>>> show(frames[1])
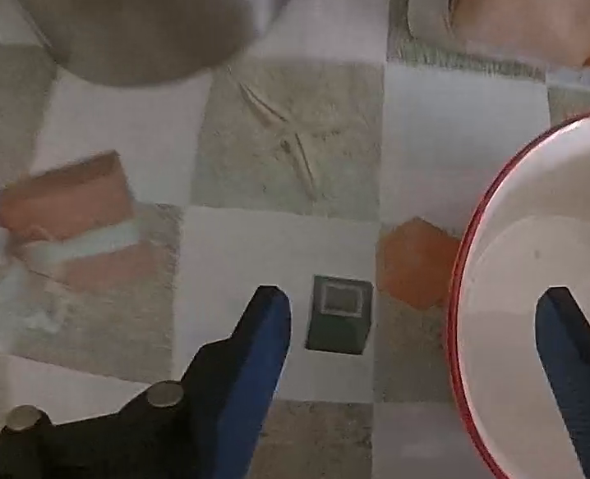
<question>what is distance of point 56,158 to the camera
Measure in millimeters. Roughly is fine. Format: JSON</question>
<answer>{"value_mm": 177}</answer>
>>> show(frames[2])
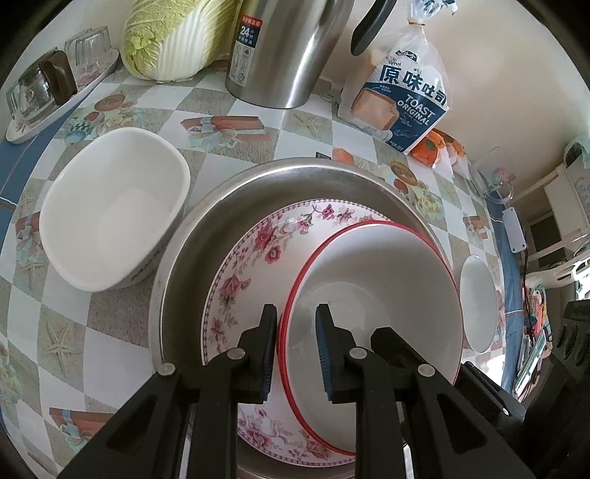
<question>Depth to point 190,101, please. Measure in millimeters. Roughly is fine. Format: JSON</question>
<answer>{"value_mm": 215}</answer>
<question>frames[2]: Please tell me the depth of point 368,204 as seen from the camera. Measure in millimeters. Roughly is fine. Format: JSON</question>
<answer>{"value_mm": 174}</answer>
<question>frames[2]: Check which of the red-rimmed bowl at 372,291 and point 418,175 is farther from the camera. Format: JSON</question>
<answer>{"value": "point 418,175"}</answer>
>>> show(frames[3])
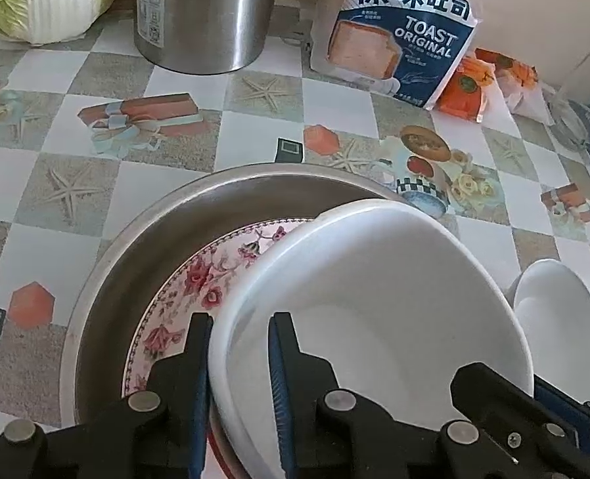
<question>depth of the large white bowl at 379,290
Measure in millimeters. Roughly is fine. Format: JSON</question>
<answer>{"value_mm": 160}</answer>
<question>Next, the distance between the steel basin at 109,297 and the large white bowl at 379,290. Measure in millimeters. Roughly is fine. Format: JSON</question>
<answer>{"value_mm": 116}</answer>
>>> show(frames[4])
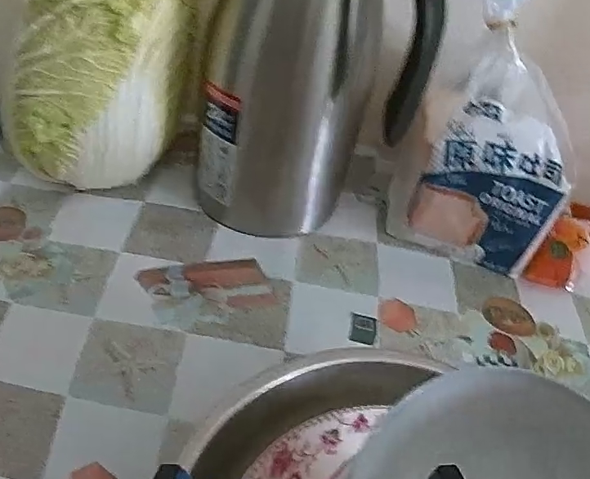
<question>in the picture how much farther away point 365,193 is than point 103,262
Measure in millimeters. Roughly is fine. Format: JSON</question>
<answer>{"value_mm": 115}</answer>
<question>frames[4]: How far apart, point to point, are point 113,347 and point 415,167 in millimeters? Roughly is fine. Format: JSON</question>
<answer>{"value_mm": 257}</answer>
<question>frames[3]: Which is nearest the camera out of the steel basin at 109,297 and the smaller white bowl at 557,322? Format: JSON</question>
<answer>{"value": "steel basin"}</answer>
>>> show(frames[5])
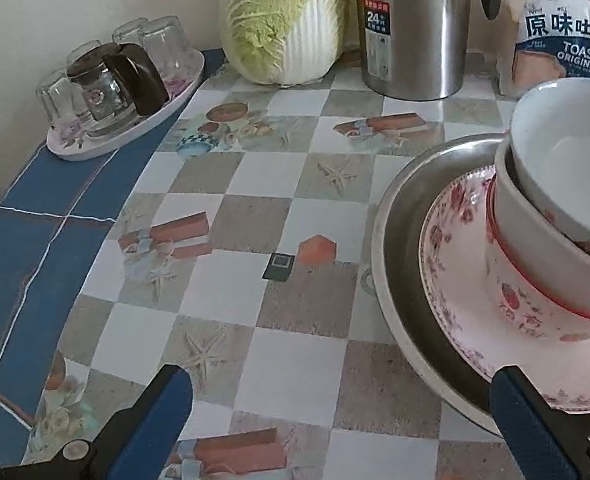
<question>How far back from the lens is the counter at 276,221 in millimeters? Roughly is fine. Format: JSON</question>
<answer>{"value_mm": 328}</answer>
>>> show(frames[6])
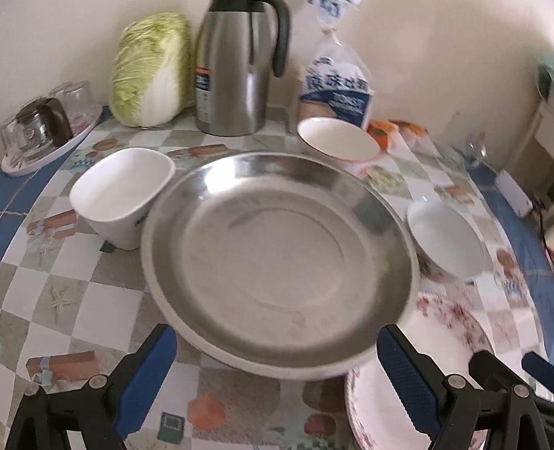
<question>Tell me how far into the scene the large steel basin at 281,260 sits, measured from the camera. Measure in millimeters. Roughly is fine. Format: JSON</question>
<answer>{"value_mm": 231}</answer>
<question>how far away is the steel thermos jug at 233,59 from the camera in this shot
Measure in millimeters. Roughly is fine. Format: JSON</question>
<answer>{"value_mm": 333}</answer>
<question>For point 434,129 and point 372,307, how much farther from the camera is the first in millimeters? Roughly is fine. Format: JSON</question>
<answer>{"value_mm": 335}</answer>
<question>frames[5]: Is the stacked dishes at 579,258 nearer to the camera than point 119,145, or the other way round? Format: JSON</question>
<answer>{"value": "stacked dishes at 579,258"}</answer>
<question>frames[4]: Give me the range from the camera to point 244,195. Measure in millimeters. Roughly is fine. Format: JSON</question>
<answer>{"value_mm": 384}</answer>
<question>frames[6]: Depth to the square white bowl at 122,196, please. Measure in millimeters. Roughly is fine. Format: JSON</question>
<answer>{"value_mm": 292}</answer>
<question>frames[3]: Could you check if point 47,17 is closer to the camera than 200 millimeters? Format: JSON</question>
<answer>{"value": false}</answer>
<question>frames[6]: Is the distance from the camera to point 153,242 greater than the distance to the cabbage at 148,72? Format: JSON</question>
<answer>{"value": false}</answer>
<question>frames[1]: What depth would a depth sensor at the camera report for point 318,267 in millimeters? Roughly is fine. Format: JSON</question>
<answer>{"value_mm": 168}</answer>
